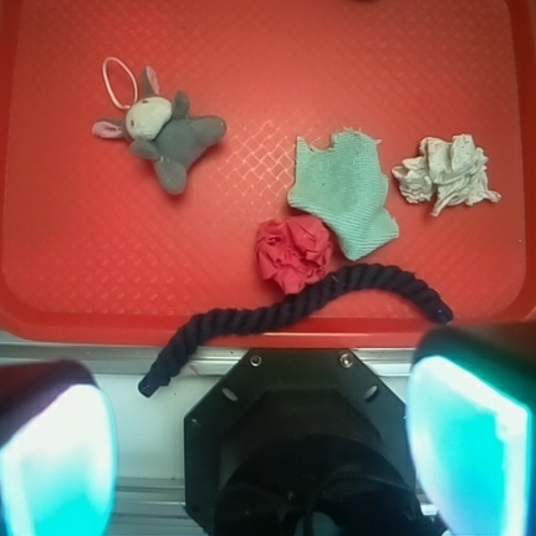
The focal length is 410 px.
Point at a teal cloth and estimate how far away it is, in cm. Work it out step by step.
Pixel: (345, 192)
Edges: (329, 147), (352, 260)
Size in the image = sqrt((352 - 329)^2 + (260 - 147)^2) = 115 px
Real size ≈ 7.9 cm
Depth = focal length * real size / size in the image = 410 * 7.9 / 115 = 28.2 cm
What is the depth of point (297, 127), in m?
0.29
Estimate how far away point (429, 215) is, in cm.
29.1
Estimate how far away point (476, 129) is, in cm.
29.7
